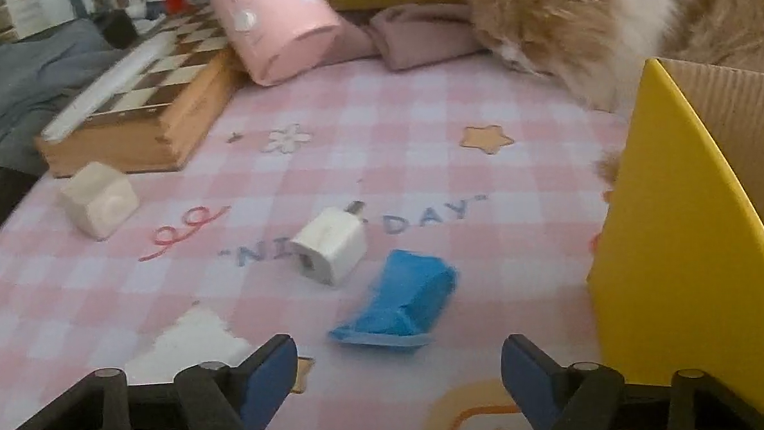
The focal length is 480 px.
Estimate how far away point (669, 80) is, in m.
0.110
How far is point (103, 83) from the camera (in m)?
0.336
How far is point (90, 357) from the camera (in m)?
0.211
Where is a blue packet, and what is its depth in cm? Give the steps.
Pixel: (400, 306)
Edge pixels: (371, 347), (439, 258)
Apparent size = √((439 - 371)² + (347 - 258)²) = 112 px
True size ≈ 4.8 cm
Distance = focal length · true size / apparent size = 480 · 4.8 / 112 = 20.6 cm
